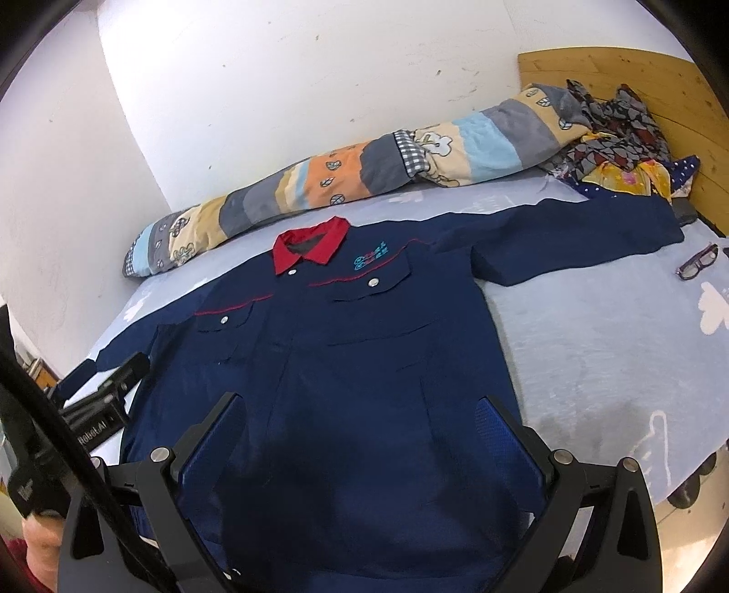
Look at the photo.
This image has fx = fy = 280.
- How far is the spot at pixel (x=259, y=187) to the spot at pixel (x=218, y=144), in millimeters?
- That's roughly 653 millimeters.
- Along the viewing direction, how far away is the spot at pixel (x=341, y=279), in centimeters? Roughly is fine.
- 44 centimeters.
